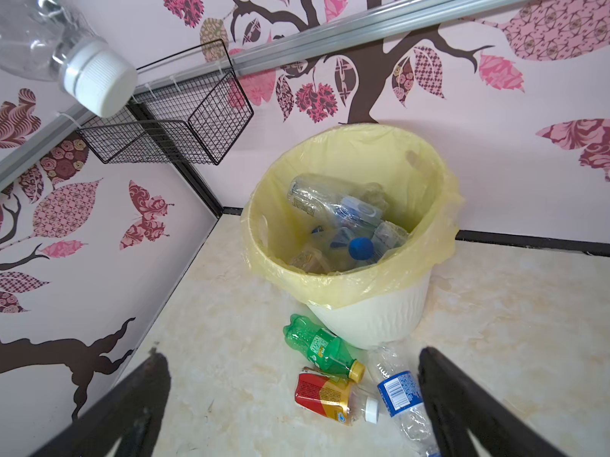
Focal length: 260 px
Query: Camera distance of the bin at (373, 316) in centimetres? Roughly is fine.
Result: 36
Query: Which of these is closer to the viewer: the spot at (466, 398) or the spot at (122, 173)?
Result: spot at (466, 398)
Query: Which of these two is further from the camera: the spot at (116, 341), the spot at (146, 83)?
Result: spot at (116, 341)
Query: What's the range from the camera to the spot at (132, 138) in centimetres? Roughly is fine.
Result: 64
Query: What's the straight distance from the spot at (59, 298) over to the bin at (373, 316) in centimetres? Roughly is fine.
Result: 68
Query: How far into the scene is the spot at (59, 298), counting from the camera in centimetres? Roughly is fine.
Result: 56
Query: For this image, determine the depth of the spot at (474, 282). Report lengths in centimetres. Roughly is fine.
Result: 51
